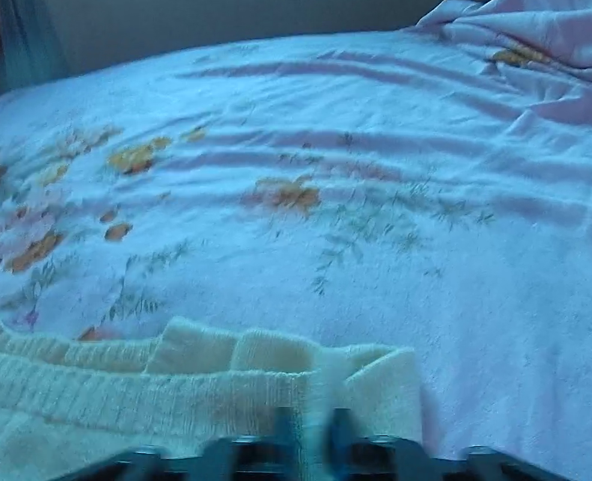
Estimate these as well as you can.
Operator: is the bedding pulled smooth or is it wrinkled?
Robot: wrinkled
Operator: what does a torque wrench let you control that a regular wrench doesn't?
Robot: it lets you tighten a bolt to a specific torque.
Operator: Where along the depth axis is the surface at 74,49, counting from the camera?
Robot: The z-distance from the camera to the surface at 74,49 is 162.2 centimetres.
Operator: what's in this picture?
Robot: a cream knit garment lies on a pale, wrinkled sheet with a floral print, with dark gripper fingers blurred at the bottom edge.
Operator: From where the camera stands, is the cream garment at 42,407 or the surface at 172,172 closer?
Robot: Between the cream garment at 42,407 and the surface at 172,172, the lens is nearest to the cream garment at 42,407.
